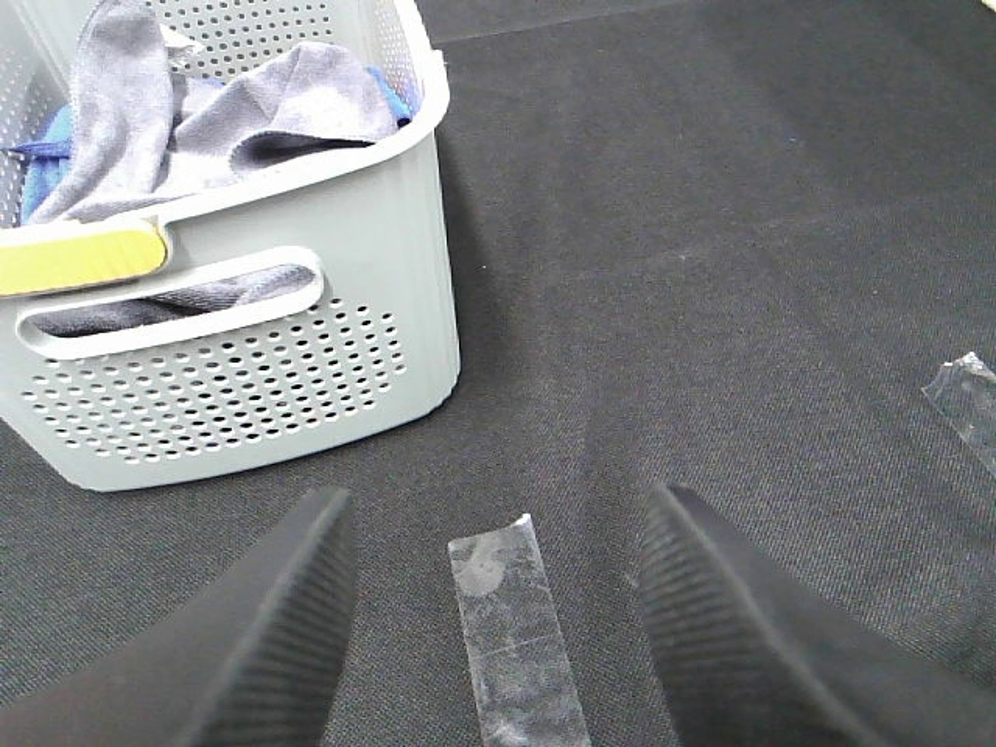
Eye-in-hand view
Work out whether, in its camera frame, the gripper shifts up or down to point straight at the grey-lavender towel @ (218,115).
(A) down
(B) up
(B) up
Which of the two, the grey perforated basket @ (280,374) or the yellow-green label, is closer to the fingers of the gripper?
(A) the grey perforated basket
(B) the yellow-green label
(B) the yellow-green label
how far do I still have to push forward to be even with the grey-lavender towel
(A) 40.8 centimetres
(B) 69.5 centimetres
(A) 40.8 centimetres
